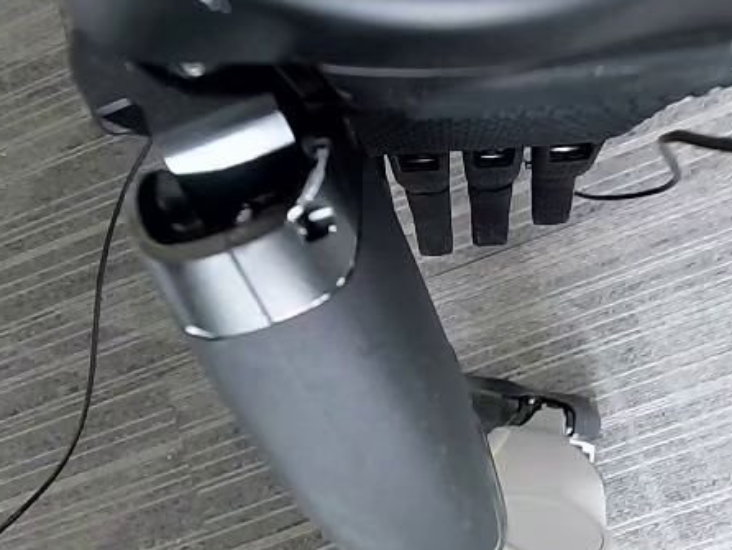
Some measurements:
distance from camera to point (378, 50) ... 51 mm.
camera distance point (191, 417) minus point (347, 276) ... 564 mm.
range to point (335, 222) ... 67 mm.
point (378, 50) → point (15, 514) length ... 827 mm.
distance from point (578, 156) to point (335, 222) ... 76 mm.
